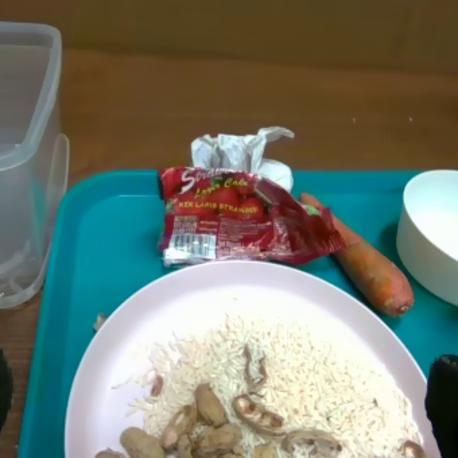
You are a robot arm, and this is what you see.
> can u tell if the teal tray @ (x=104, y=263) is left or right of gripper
Left, I think.
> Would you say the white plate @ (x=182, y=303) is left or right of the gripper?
From what I can see, left.
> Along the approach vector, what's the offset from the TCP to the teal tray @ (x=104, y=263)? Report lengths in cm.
18.4 cm from the fingertips.
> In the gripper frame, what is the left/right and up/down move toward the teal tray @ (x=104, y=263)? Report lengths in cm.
To line the gripper up with the teal tray @ (x=104, y=263) in its own frame, it should move 8.0 cm to the left and 8.8 cm down.
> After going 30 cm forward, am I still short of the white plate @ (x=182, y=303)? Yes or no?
No.
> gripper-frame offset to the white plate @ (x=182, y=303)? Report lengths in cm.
The gripper should go 2.3 cm to the left, 9.1 cm down and 14.3 cm forward.
